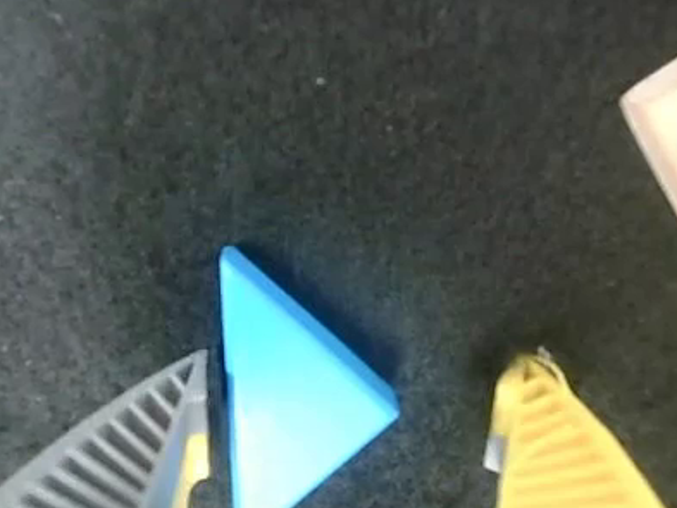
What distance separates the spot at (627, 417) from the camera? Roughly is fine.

12 centimetres

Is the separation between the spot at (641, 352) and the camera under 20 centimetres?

yes

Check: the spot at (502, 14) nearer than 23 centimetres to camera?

yes

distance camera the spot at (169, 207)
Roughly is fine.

11 centimetres

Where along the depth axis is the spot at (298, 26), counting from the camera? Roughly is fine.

10 centimetres

